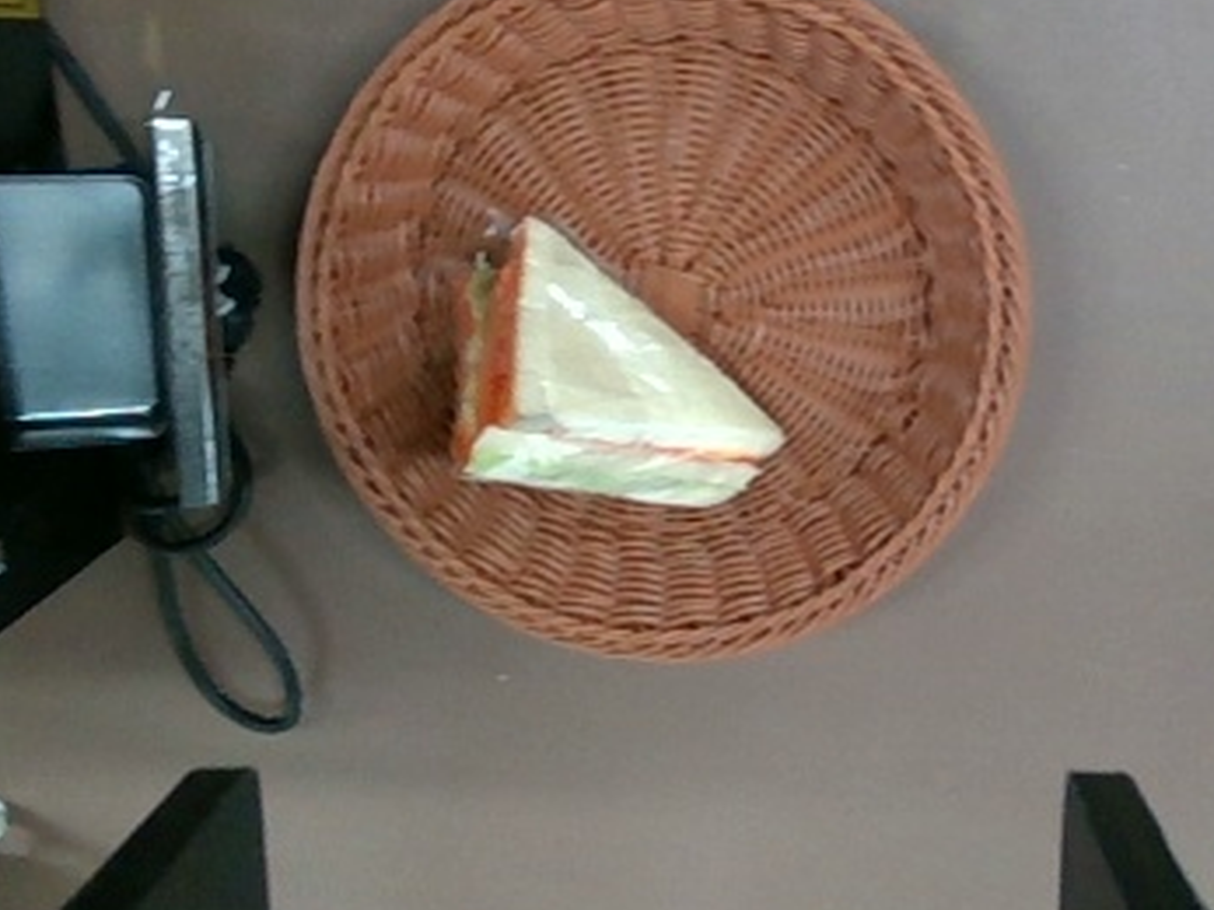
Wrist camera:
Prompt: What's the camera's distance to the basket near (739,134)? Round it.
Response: 56 cm

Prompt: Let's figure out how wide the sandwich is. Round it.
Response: 13 cm

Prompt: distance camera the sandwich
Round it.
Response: 50 cm

